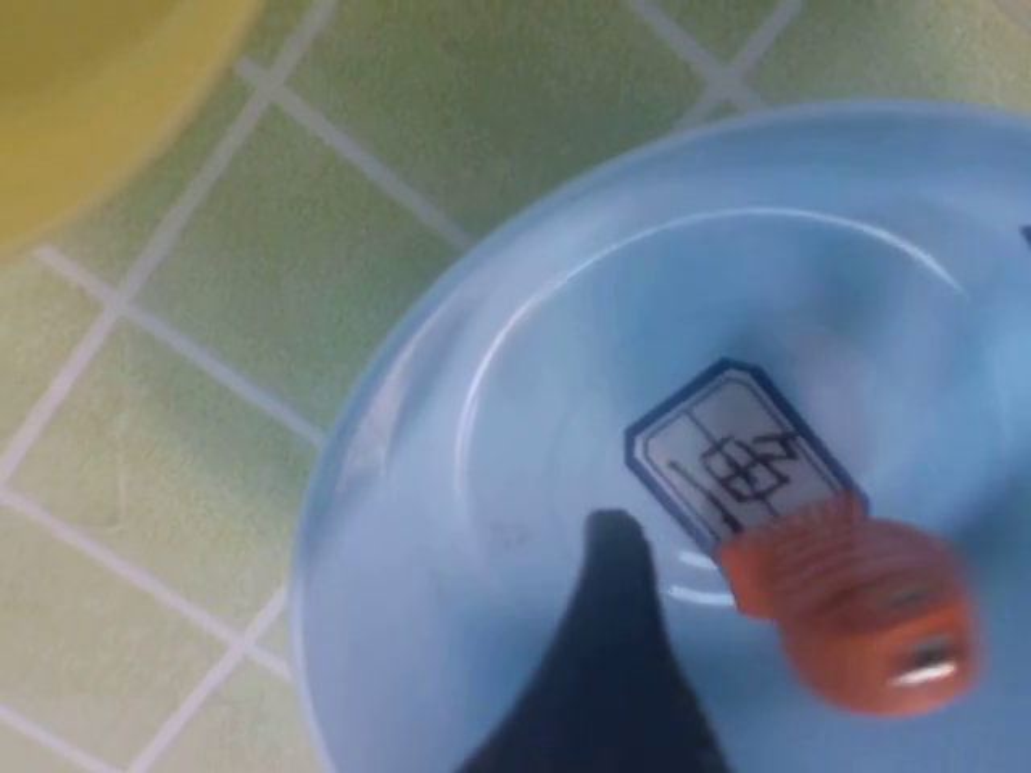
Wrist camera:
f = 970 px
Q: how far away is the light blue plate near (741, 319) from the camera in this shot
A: about 150 mm
